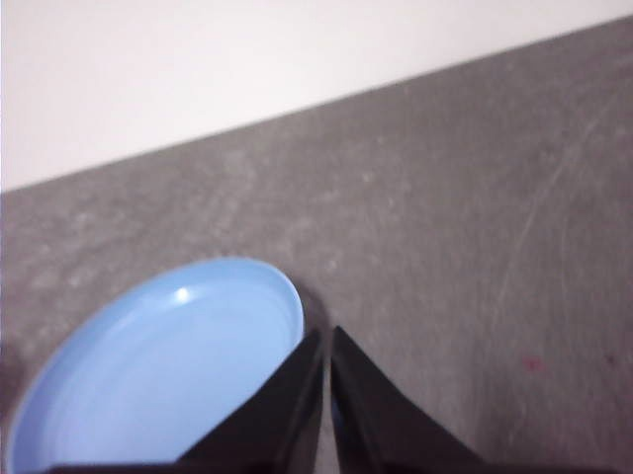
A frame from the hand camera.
**Relative move from jaws to the blue plate at (168,374)?**
111 mm to the left / 134 mm down / 156 mm forward

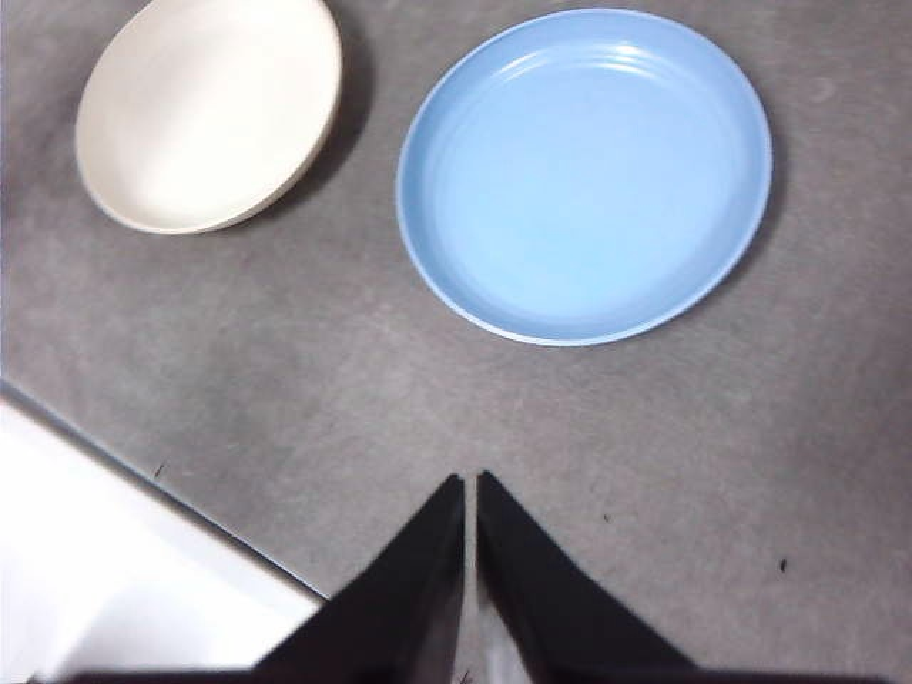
**Relative move from jaws to the blue plate at (584,174)?**
68 mm to the right / 27 mm up / 276 mm forward

